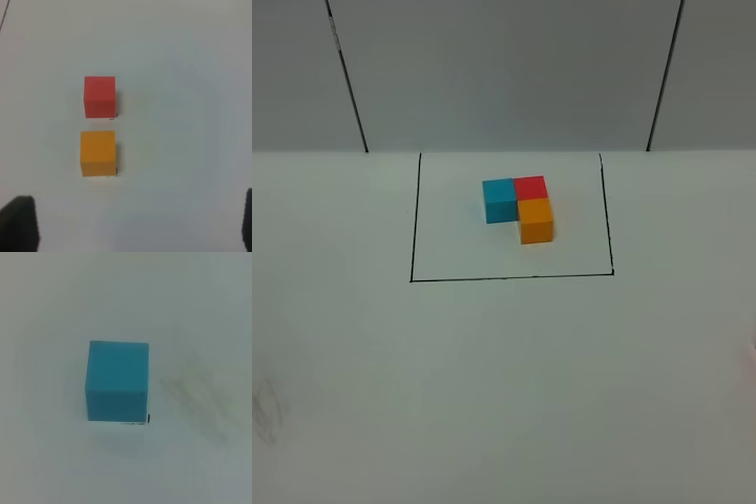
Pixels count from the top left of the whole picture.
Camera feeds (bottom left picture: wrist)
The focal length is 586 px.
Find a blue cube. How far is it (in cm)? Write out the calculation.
Location: (118, 380)
Opposite edges: (117, 342), (117, 422)
Span in pixels = 422 - 342 = 80 px
True span: about 5.5 cm
Distance from the camera = focal length * true span / span in pixels = 586 * 5.5 / 80 = 40.3 cm
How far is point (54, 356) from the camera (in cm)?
43.8
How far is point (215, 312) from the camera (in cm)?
46.9
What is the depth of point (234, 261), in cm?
50.2
